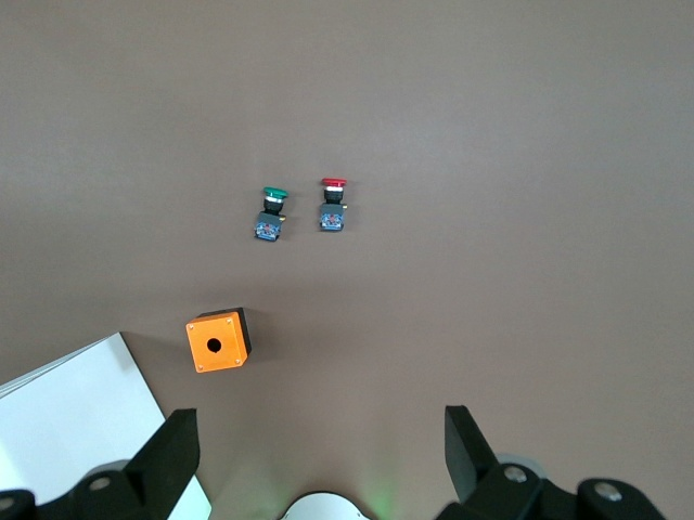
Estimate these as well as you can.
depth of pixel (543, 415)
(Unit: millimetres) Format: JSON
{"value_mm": 704}
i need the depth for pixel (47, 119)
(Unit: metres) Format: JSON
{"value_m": 0.64}
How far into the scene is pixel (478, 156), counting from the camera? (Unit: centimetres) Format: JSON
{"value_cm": 64}
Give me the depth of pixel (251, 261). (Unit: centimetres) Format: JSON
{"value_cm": 67}
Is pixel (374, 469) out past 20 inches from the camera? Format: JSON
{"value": true}
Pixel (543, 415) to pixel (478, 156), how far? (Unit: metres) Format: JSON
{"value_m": 0.45}
